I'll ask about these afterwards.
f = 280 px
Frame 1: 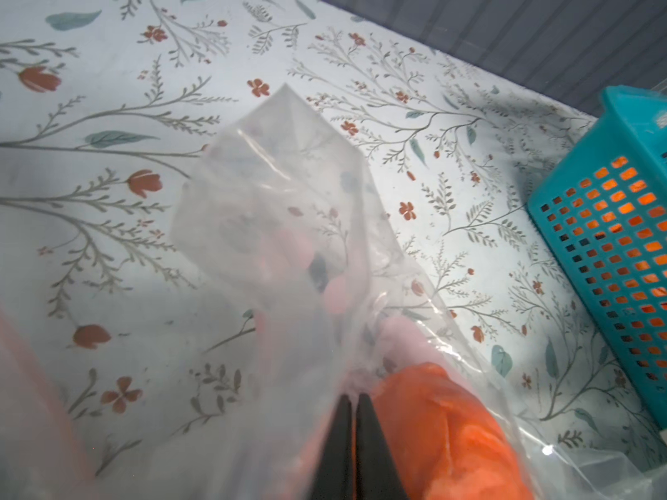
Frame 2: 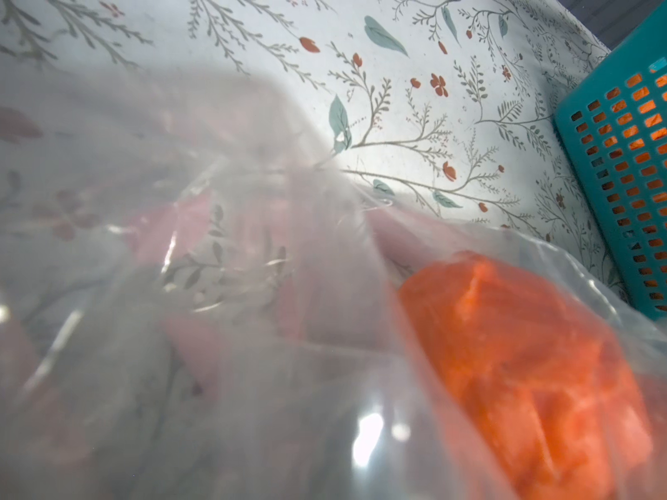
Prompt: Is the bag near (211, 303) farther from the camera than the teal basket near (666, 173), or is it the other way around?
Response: The teal basket is further.

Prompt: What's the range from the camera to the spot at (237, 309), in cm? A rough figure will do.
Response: Somewhere near 9 centimetres.

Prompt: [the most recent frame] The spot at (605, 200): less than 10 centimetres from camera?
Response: Nope

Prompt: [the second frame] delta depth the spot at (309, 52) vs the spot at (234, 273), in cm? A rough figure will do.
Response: The spot at (309, 52) sits 4 centimetres further back.

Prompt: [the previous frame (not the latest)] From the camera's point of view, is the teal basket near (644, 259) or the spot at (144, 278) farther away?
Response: Probably the teal basket near (644, 259).

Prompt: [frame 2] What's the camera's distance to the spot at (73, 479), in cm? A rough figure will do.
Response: About 7 centimetres from the camera.

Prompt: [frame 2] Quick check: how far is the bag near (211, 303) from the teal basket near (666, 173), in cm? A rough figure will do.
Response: They're about 31 centimetres apart.

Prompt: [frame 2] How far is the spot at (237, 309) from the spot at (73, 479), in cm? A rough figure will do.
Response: Around 5 centimetres, point to point.

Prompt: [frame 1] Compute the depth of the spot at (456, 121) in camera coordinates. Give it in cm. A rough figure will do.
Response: It's 31 centimetres away.

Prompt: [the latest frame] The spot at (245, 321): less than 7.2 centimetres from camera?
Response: Nope

